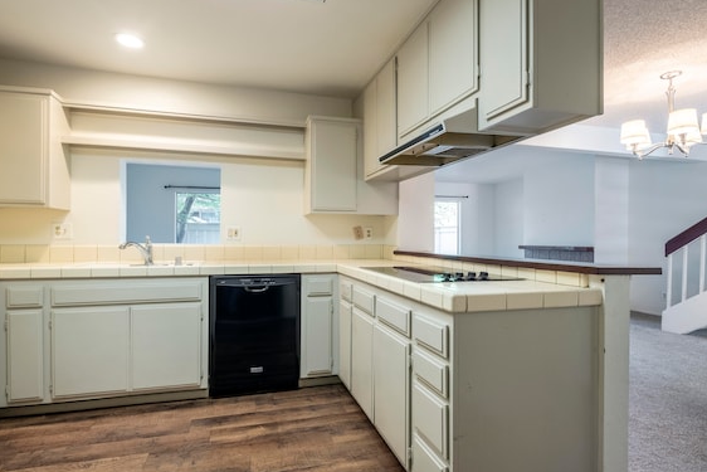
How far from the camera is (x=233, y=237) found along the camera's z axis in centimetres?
307

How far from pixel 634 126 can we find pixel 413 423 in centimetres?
338

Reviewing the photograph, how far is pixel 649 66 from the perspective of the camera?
3.05m

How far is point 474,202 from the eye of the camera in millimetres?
7937

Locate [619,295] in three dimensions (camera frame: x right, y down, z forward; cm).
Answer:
(100, 23, 145)

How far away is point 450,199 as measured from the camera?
7.90 meters

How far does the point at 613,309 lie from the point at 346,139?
219cm

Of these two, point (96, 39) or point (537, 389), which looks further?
point (96, 39)

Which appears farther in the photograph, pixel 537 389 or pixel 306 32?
pixel 306 32

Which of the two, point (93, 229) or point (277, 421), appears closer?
point (277, 421)

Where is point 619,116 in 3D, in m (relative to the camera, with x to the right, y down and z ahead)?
(2.92, -1.32, 4.25)

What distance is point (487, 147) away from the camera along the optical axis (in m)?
2.06

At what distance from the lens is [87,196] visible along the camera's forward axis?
108 inches

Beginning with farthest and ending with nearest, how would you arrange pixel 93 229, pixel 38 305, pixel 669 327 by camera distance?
1. pixel 669 327
2. pixel 93 229
3. pixel 38 305

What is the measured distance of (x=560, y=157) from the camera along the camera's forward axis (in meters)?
5.90

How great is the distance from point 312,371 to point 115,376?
4.24ft

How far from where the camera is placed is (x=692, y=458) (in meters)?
1.89

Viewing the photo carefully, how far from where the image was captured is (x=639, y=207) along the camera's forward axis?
5.44 meters

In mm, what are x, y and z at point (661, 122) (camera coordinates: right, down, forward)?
(3606, -1329, 4550)

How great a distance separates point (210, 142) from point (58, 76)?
1.14 meters

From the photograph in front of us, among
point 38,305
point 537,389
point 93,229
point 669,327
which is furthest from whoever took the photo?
point 669,327

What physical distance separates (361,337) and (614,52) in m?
2.78

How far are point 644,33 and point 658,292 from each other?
13.7ft
